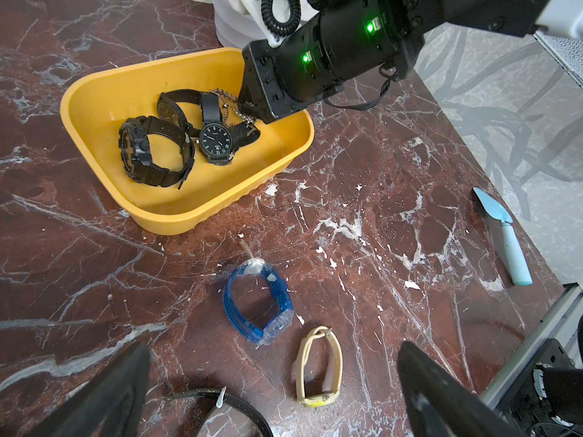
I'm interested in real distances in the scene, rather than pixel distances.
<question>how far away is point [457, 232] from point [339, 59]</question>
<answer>Approx. 15.9 inches</answer>
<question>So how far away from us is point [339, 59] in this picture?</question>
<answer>Approx. 7.8 inches</answer>
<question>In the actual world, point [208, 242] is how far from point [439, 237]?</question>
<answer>Approx. 15.3 inches</answer>
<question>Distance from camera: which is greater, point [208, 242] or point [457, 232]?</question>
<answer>Point [457, 232]</answer>
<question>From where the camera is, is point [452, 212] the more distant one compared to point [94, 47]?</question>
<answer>Yes</answer>
